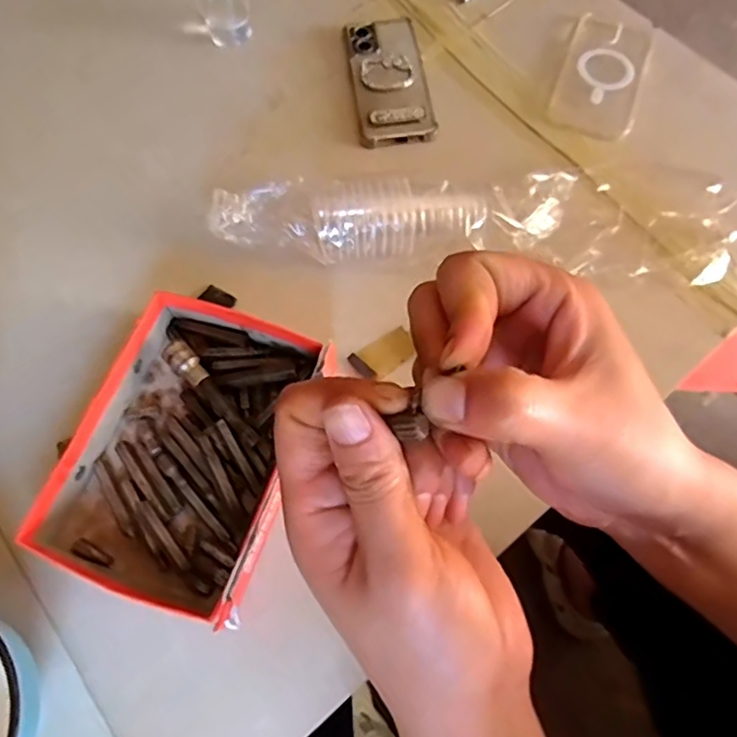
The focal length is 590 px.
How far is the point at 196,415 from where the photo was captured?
1.523 ft

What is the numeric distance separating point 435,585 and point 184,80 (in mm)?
617

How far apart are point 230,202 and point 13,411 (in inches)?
9.70

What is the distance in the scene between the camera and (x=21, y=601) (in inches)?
16.75

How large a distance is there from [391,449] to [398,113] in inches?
18.62

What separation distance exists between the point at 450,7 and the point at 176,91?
0.31 meters

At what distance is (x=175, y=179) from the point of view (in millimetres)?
567

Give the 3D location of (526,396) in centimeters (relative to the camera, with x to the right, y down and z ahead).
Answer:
(4.6, 0.8, 17.3)

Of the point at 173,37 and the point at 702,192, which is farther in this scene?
the point at 173,37

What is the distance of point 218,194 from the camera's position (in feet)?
1.53

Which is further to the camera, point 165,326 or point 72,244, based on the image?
point 72,244

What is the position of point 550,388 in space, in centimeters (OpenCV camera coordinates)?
(5.6, 0.6, 18.1)

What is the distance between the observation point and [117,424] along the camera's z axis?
0.47m

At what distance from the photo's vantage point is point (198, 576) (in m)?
0.42

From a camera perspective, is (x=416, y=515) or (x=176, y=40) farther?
(x=176, y=40)

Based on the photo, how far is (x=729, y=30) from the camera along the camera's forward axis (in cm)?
122.5

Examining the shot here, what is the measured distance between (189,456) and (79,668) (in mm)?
159

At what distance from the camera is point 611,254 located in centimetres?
49.2

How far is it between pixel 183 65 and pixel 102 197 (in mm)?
186

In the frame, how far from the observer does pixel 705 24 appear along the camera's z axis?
1.25m

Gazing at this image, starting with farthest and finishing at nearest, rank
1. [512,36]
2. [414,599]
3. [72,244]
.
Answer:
[512,36], [72,244], [414,599]

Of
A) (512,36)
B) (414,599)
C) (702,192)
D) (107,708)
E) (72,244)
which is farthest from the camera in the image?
(512,36)

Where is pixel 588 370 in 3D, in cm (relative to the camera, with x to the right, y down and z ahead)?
(7.3, 0.1, 19.7)
